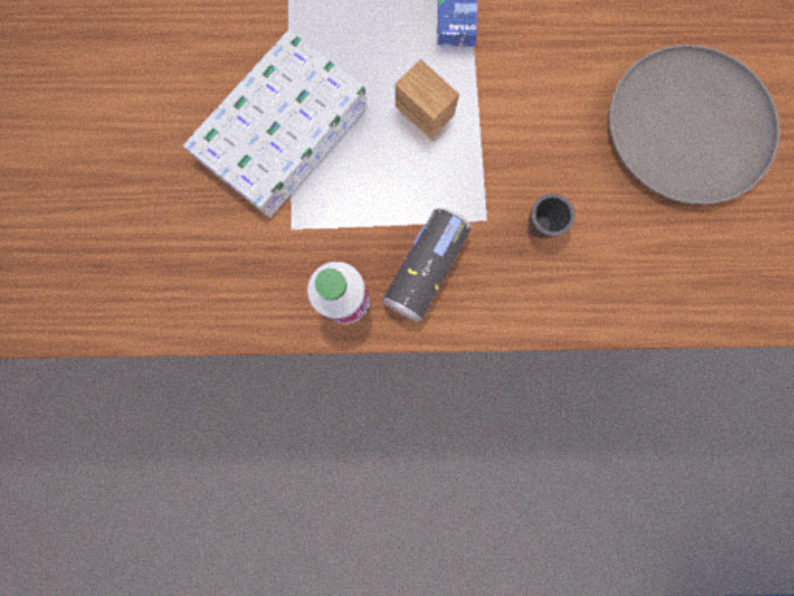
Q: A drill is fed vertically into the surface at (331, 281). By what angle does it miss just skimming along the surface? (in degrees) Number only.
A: 90
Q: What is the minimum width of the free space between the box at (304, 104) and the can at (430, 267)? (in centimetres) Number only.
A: 16
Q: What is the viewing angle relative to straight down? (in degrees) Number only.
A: 7
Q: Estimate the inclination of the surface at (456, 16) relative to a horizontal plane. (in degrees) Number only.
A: 0
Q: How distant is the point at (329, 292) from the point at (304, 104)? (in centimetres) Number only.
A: 27
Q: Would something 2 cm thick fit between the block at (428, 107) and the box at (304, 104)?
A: Yes.
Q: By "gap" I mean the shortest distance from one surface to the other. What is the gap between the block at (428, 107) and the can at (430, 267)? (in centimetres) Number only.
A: 11
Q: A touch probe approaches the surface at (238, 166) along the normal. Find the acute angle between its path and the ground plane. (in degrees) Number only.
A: 90
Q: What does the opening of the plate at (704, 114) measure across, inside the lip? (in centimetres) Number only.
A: 21
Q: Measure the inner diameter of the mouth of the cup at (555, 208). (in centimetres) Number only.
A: 4
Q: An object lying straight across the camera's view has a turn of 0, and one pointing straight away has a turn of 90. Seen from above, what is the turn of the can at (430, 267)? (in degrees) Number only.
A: 61
